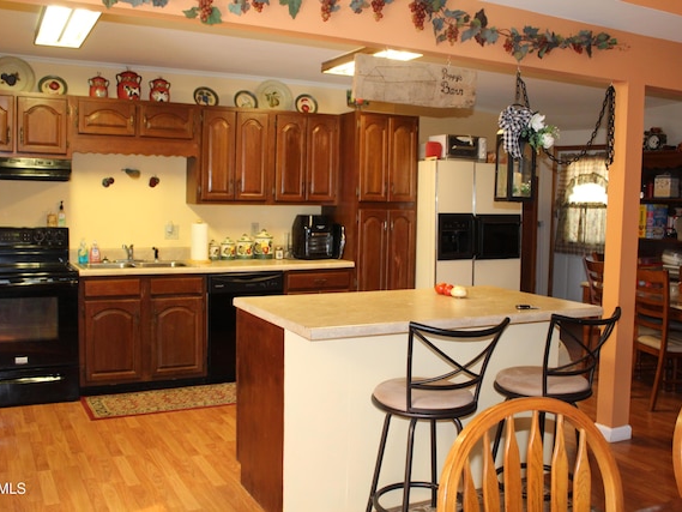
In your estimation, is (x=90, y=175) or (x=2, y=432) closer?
(x=2, y=432)

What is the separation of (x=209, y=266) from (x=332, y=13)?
2.66 metres

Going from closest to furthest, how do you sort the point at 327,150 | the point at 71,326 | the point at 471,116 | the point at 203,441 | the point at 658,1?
the point at 658,1 → the point at 203,441 → the point at 71,326 → the point at 327,150 → the point at 471,116

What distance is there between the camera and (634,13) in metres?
3.78

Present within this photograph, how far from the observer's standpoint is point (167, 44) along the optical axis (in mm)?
4802

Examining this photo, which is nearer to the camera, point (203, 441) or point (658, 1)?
point (658, 1)

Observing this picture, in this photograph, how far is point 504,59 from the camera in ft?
12.3

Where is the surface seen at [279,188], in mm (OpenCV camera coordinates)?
(-495, -543, 5820)

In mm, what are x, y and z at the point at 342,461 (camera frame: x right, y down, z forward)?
(5, 888, 3113)

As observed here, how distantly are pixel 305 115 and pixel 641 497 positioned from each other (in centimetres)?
375

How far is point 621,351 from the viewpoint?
4327 mm

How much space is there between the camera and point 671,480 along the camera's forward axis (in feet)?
12.2

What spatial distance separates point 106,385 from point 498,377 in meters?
3.08

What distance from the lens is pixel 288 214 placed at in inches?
248

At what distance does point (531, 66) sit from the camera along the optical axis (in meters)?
3.87

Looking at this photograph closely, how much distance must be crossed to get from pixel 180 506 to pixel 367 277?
2.97m

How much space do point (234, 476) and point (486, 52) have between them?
2532mm

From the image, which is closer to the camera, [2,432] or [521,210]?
[2,432]

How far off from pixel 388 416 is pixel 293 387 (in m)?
0.42

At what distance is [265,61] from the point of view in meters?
5.31

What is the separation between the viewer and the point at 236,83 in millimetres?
5944

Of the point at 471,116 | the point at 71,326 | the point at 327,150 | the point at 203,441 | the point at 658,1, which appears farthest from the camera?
the point at 471,116

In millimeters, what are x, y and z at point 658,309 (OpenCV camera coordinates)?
(2163, 367, 4878)
